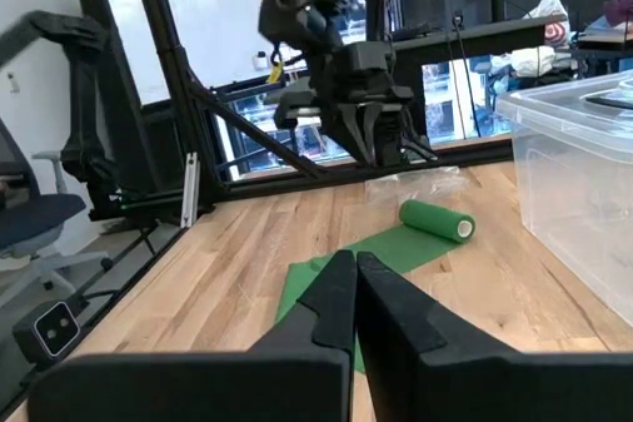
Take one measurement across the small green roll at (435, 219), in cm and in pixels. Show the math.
True size: about 10.0 cm
Opposite edges: (401, 208), (473, 232)
Size in the image = sqrt((473 - 401)^2 + (232 - 208)^2) = 76 px
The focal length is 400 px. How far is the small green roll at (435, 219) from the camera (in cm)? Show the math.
Depth = focal length * true size / size in the image = 400 * 10.0 / 76 = 52.6 cm
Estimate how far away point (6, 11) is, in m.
2.61
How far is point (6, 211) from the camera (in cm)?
226.3
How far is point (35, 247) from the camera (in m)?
2.17
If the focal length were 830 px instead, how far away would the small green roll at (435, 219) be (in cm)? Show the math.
Depth = focal length * true size / size in the image = 830 * 10.0 / 76 = 109.2 cm
